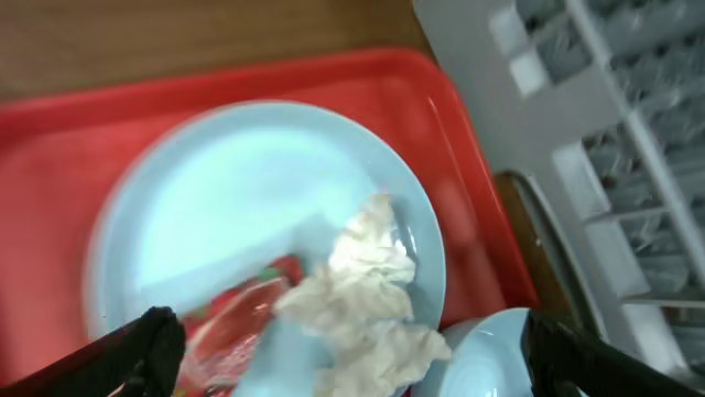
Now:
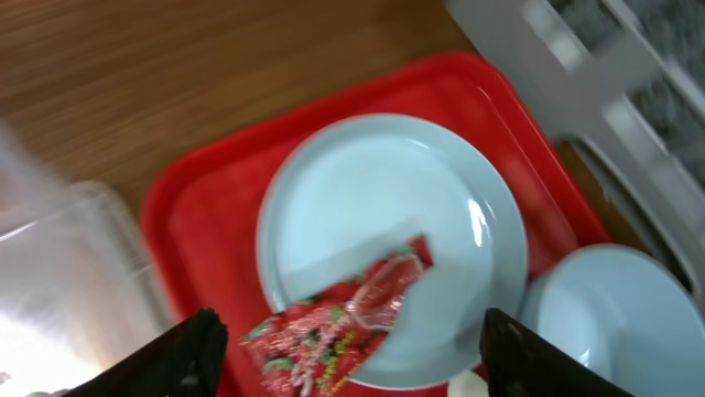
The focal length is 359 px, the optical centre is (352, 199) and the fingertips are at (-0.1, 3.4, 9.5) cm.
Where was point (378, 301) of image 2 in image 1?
[225, 343]
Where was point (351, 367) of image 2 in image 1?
out of view
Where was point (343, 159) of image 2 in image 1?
[240, 149]
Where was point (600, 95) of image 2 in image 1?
[555, 134]
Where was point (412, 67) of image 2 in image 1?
[355, 56]
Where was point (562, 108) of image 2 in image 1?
[511, 139]
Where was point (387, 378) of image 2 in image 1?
out of view
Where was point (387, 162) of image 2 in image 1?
[297, 162]
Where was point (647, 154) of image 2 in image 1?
[586, 205]
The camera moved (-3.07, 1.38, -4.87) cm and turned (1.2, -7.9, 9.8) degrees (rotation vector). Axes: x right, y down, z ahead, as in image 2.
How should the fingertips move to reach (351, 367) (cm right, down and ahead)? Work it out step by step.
In image 1: out of view, so can't triangulate
Depth ~ 21.0 cm
Right of the camera = (x - centre x) * depth / focal length = (351 - 352) * 21.0 / 359 = -0.1 cm
Down from the camera = (y - centre y) * depth / focal length = (367 - 199) * 21.0 / 359 = 9.8 cm
Offset = (right, down, depth) - fingertips = (-0.1, 9.8, 21.0) - (-0.1, 3.4, 9.5) = (0.0, 6.4, 11.5) cm
Is that point where the fingertips would close? no
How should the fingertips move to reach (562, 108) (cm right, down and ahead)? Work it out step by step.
In image 1: (511, 139)
Lens distortion: small
With the camera's turn undone = (511, 139) rotated by (-1.2, 7.9, -9.8) degrees = (560, 110)
Parallax in x = 560 - 562 = -2 px, too small to triangulate
Depth ~ 27.6 cm
Right of the camera ~ 16.3 cm
Down from the camera ~ -7.1 cm
Offset = (right, down, depth) - fingertips = (16.3, -7.1, 27.6) - (-0.1, 3.4, 9.5) = (16.4, -10.5, 18.1) cm
Is that point where the fingertips would close? no
